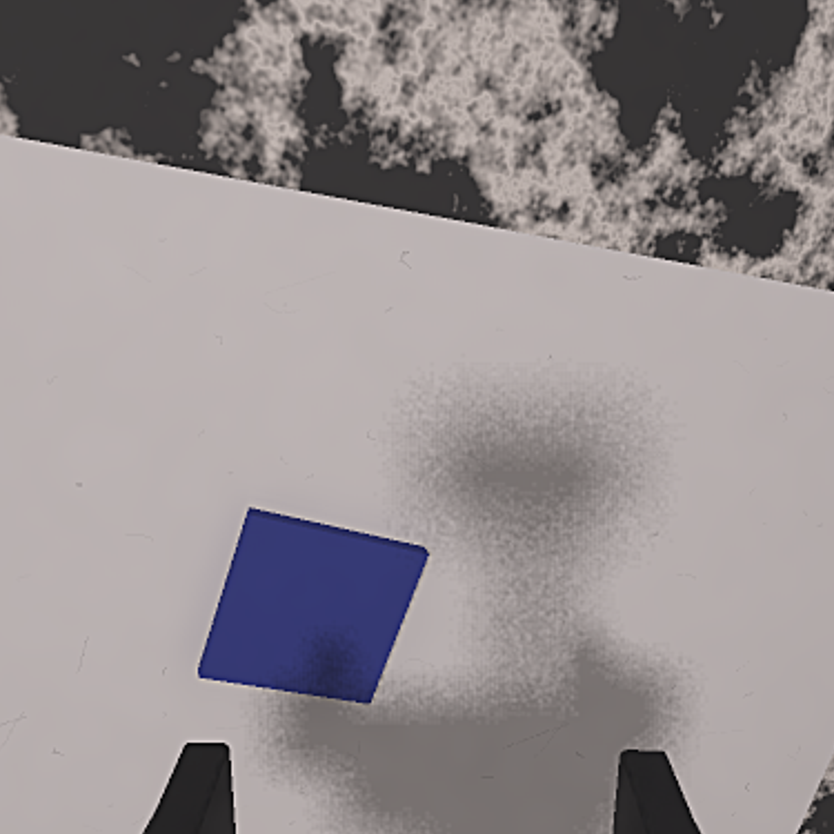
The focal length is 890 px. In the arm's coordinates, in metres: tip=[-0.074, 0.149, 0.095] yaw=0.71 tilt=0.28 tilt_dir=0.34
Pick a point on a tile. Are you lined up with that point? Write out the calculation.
Tile: at (310, 608)
Where the gripper would land: (325, 518)
Gap right in the image ≈ -0.006 m
Gap up in the image ≈ -0.025 m
Image right, in the arm's axes = (cos(yaw), sin(yaw)) = (cos(0.71), sin(0.71)) = (0.758, 0.652)
Image up, in the arm's axes = (-sin(yaw), cos(yaw)) = (-0.652, 0.758)
Move = gap right × image right + gap up × image up = -0.006 × (0.758, 0.652) + (-0.025) × (-0.652, 0.758) = (0.012, -0.023) m
New position = tip + move = (-0.074, 0.149) + (0.012, -0.023) = (-0.062, 0.126) m
Distance to move = √(0.012² + (-0.023)²) = 0.026 m
Lined up (within 0.02 m)? 0.026 ≥ 0.02, so no
